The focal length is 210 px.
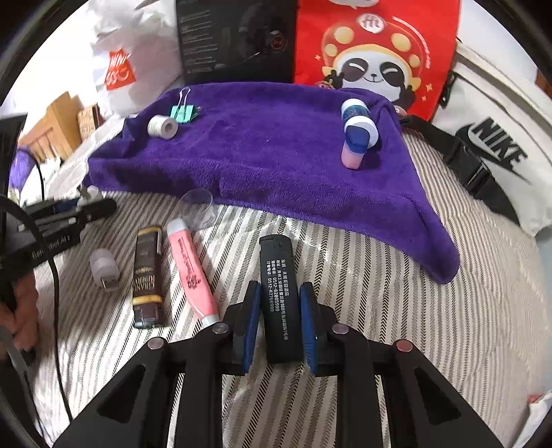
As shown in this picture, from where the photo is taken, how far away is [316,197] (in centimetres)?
13.2

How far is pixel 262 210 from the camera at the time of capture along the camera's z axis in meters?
0.16

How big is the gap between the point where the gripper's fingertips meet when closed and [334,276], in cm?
3.5

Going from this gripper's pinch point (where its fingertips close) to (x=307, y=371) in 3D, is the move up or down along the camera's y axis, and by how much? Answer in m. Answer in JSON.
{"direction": "down", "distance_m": 0.040}

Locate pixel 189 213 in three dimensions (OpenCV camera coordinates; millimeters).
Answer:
(-74, -16, 160)

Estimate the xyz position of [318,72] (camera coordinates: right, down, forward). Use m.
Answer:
(0.055, -0.235, 0.239)

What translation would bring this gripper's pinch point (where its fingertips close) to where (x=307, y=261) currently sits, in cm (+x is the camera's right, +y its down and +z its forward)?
(1.6, -1.8, 0.9)

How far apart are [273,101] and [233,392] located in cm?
32.4

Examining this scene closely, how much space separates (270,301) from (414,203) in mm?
110

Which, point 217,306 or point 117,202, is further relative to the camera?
point 117,202

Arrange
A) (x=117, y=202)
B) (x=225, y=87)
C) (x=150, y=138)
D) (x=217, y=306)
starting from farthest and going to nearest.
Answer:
(x=225, y=87)
(x=150, y=138)
(x=117, y=202)
(x=217, y=306)

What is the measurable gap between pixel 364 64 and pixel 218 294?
12.79 inches

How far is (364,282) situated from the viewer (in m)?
0.13

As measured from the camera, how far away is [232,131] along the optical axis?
223 millimetres

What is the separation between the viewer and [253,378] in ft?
0.32

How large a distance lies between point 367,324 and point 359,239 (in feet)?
0.20

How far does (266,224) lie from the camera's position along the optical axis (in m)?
0.15

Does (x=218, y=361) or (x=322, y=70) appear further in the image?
(x=322, y=70)

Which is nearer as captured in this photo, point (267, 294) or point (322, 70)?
point (267, 294)

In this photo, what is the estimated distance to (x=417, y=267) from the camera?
13.4cm

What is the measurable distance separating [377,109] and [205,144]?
0.710 ft

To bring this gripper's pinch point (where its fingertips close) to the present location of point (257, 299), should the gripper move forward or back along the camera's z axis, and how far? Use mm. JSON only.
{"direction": "back", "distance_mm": 22}

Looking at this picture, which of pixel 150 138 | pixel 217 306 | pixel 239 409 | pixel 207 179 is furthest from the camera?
pixel 150 138

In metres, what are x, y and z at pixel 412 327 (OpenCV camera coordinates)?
(0.087, 0.062, 0.110)

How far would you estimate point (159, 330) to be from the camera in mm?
109

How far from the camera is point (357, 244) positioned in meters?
0.14

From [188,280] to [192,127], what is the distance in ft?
0.69
